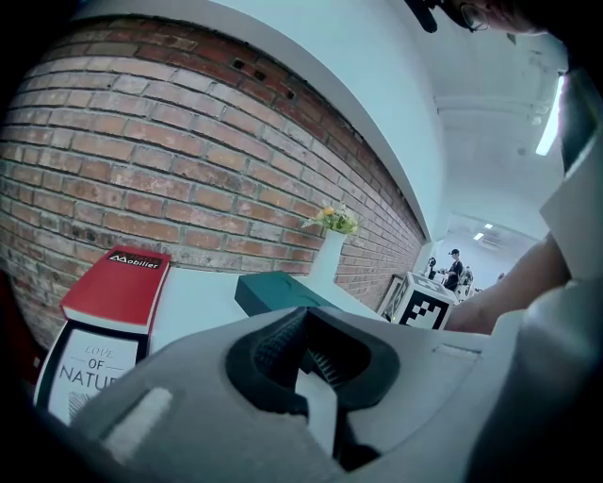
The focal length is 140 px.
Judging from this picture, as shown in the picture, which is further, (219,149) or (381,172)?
(381,172)

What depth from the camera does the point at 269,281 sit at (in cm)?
34.6

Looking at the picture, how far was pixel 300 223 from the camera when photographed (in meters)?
0.536

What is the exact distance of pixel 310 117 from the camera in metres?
0.419

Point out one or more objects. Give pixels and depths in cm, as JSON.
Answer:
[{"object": "lid", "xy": [278, 294], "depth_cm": 30.3}]

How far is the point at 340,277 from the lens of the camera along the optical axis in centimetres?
82.2

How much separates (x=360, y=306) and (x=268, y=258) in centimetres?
40.4

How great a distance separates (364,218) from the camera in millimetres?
775

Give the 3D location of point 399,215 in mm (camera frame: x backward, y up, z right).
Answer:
(-1083, 204, 825)

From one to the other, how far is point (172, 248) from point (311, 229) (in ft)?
1.576

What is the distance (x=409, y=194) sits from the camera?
883mm

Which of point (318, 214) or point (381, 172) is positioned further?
point (381, 172)

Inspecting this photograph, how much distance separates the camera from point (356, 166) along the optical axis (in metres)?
0.619

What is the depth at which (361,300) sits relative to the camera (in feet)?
3.749

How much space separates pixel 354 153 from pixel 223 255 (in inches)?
27.17

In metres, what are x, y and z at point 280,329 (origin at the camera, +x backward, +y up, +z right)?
(-0.074, -0.053, -0.013)

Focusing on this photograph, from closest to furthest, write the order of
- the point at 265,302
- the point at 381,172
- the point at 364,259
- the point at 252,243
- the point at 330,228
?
the point at 265,302
the point at 252,243
the point at 330,228
the point at 381,172
the point at 364,259

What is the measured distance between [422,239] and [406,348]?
2.848 meters
